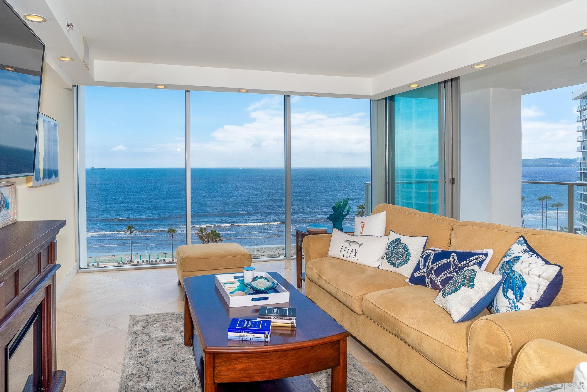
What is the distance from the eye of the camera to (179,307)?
3.62 metres

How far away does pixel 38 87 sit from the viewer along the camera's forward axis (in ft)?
7.59

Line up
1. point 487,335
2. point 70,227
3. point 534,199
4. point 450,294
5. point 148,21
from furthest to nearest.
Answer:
1. point 534,199
2. point 70,227
3. point 148,21
4. point 450,294
5. point 487,335

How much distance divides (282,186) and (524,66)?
10.8ft

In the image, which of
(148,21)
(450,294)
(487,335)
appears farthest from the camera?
(148,21)

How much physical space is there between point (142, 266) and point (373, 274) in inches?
135

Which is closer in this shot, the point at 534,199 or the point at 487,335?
the point at 487,335

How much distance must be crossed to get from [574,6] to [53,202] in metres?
4.62

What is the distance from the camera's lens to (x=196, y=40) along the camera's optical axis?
3.56 meters

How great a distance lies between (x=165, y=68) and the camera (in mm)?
4367

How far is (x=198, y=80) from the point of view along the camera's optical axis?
4484 mm

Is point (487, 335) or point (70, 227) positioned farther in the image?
point (70, 227)

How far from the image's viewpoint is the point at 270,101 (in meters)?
5.58

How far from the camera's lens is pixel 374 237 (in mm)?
3385

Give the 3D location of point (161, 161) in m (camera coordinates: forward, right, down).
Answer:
(5.20, -1.72, -0.45)

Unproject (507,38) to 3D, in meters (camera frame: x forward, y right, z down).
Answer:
(3.32, 1.78, -1.31)

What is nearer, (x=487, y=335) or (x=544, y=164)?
(x=487, y=335)

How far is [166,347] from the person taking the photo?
9.12 ft

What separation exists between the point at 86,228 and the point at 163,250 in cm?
99

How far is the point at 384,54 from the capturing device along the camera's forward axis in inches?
162

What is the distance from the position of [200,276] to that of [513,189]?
204 inches

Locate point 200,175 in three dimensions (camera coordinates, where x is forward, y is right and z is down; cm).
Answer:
(539, -125, -28)

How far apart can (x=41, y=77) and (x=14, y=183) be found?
0.66m
